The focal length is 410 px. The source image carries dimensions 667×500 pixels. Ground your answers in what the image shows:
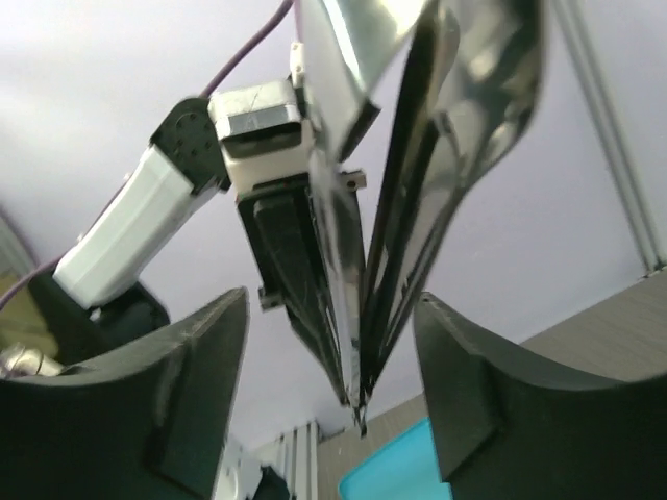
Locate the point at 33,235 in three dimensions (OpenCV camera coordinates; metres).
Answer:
(-0.539, -0.024, 0.722)

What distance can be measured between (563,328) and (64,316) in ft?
2.38

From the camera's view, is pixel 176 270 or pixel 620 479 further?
pixel 176 270

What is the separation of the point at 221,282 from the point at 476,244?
0.47 m

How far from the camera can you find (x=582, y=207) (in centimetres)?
75.4

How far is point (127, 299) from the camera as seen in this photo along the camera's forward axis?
430mm

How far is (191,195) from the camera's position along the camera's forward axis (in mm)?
330

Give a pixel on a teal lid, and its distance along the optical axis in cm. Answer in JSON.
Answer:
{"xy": [396, 470], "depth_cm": 58.6}

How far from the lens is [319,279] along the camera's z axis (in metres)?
0.24

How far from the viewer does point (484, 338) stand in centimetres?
9.9

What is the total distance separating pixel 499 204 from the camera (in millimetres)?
744

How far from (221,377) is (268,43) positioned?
67.2cm

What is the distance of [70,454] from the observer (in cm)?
5.9

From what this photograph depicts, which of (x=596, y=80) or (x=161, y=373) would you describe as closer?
(x=161, y=373)

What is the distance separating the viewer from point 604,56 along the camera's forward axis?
2.195 ft

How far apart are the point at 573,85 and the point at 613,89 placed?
2.37 inches

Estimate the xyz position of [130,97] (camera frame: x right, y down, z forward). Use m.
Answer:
(-0.345, -0.257, 0.683)

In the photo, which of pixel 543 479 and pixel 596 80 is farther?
pixel 596 80
